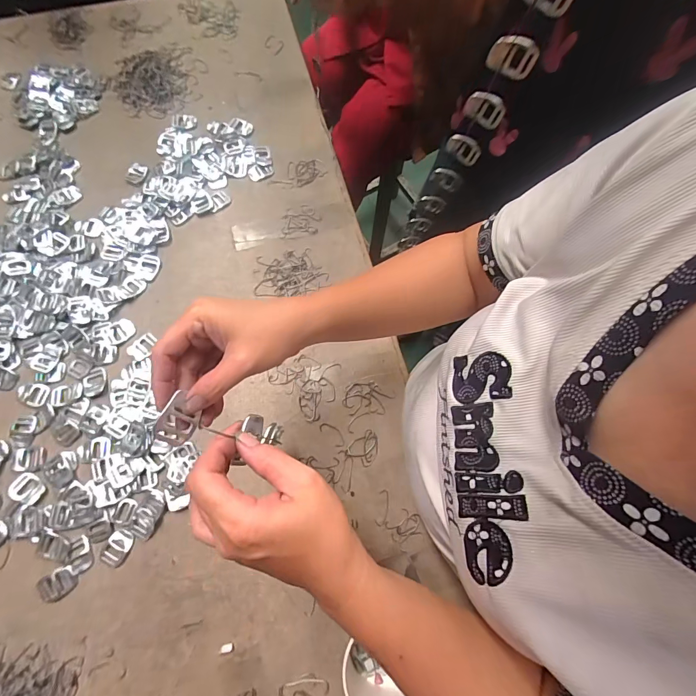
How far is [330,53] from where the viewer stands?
2.504 ft

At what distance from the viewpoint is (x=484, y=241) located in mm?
324

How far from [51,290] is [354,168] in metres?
0.619

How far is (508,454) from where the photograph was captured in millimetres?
255

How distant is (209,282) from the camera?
0.543 metres

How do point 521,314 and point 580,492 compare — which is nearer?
point 580,492

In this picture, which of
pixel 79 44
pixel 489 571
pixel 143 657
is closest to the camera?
pixel 489 571

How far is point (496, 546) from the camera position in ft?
0.788

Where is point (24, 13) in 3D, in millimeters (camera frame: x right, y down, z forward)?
(-623, -645, 726)

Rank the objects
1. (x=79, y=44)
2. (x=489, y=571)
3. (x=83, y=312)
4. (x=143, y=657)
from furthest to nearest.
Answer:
(x=79, y=44), (x=83, y=312), (x=143, y=657), (x=489, y=571)

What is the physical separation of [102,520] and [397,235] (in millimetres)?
1409

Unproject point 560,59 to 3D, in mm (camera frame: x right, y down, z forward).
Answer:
(240, -326, 426)

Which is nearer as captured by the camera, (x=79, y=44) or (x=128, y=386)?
(x=128, y=386)

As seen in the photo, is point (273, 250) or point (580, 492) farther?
point (273, 250)

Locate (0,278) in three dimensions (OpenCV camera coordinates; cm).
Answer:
(-48.6, -9.7, 52.6)

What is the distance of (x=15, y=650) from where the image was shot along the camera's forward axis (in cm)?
40.9

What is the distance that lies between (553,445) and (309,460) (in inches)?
12.36

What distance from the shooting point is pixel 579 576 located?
0.198 metres

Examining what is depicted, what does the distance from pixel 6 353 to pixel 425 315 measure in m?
0.547

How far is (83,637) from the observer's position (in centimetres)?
41.5

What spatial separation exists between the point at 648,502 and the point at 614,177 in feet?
0.572

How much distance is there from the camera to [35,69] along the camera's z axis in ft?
2.100

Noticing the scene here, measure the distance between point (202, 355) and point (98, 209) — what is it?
45.1cm
